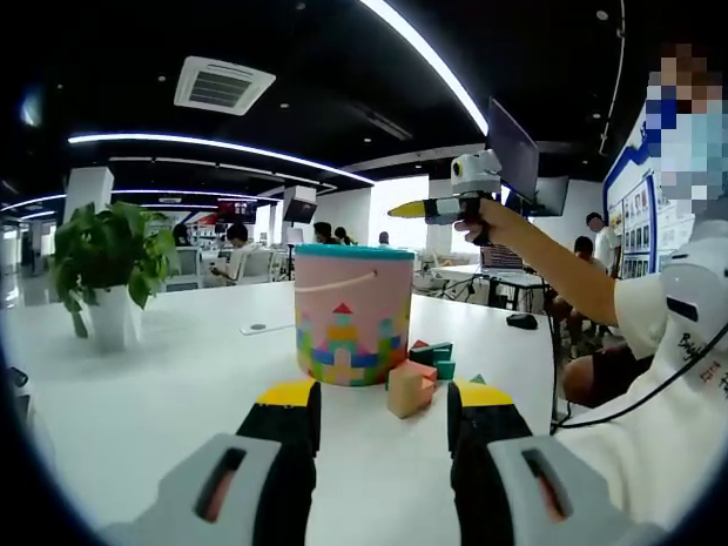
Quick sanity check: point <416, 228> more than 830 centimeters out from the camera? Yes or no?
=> no
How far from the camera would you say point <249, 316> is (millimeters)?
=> Its depth is about 634 millimeters.
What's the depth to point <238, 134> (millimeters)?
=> 3383 millimeters from the camera.
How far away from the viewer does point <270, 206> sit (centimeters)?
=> The depth is 599.2 centimeters.
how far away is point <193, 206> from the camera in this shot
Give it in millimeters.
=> 5584 millimeters or so.
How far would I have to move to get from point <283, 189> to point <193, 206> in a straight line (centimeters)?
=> My estimate is 277.2 centimeters.
